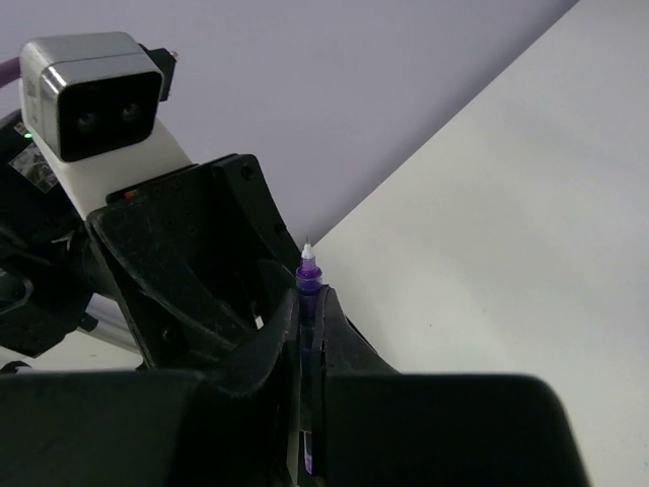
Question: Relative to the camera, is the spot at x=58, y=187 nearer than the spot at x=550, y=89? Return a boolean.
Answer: true

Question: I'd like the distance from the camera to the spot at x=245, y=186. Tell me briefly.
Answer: Maybe 7.5 in.

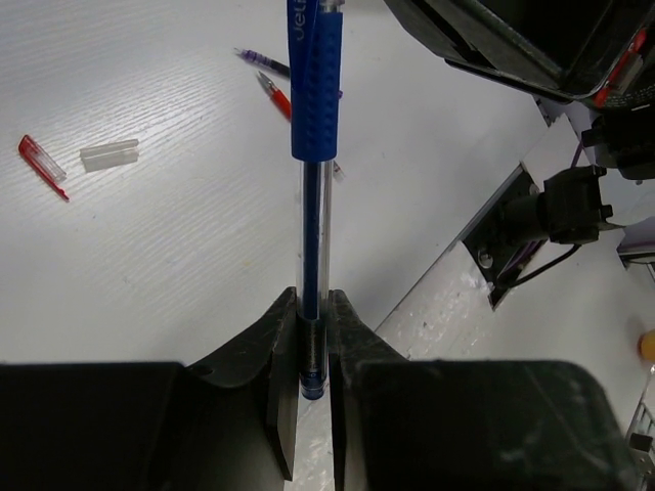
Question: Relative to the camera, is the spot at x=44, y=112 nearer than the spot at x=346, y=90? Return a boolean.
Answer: true

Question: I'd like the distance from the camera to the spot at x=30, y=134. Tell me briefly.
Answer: Maybe 11.3 in.

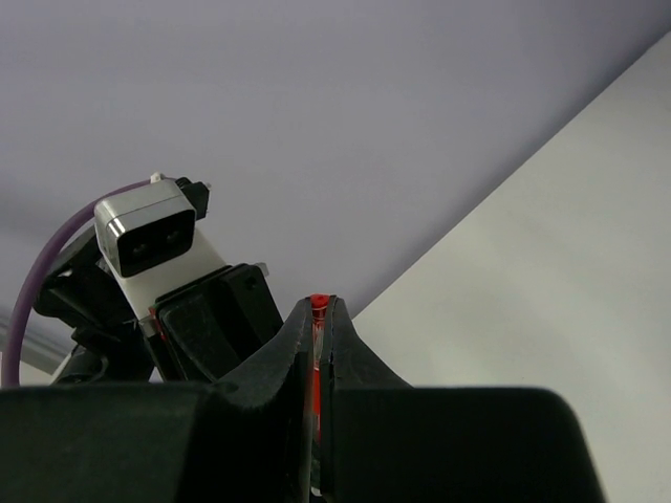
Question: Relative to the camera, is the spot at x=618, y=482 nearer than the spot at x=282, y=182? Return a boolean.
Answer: true

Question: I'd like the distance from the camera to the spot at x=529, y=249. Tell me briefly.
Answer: Maybe 20.4 in.

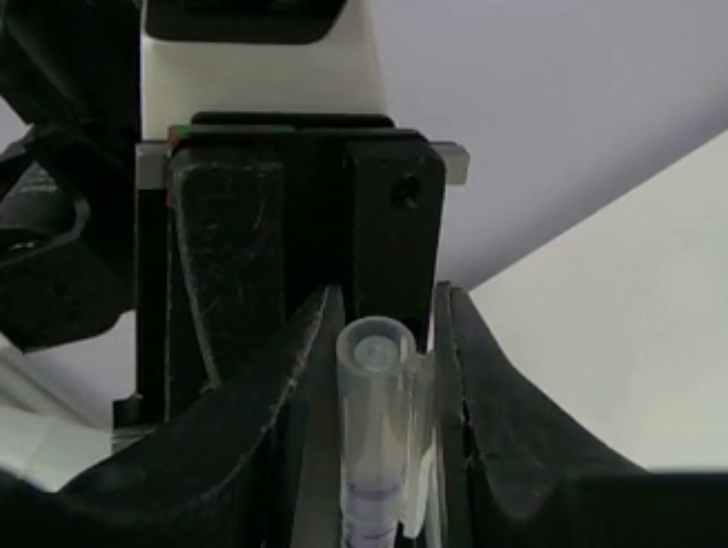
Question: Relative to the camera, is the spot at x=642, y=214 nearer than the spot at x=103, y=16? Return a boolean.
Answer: false

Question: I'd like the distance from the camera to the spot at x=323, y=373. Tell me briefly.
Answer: Maybe 4.3 in.

